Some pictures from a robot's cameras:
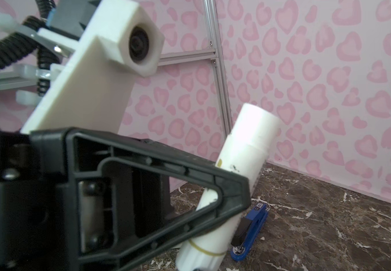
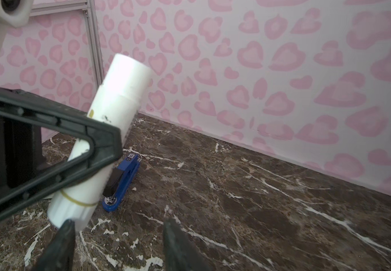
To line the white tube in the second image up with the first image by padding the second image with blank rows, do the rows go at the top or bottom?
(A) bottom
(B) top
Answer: (B) top
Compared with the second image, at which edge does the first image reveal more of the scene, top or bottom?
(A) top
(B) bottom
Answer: (A) top
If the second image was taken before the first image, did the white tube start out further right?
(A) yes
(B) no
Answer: (B) no
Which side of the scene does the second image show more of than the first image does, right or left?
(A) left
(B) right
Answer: (B) right
